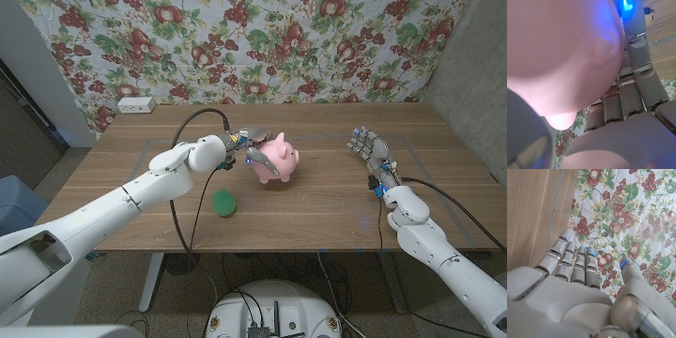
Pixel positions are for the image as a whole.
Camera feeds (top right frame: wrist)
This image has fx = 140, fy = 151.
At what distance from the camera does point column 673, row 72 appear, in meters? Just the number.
0.444

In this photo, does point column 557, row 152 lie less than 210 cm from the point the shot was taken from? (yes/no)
Yes

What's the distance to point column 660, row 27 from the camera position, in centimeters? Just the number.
24.7

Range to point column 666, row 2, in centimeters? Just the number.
19.6

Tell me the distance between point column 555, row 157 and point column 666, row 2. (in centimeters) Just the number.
93.3

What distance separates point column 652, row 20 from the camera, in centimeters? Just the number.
22.1

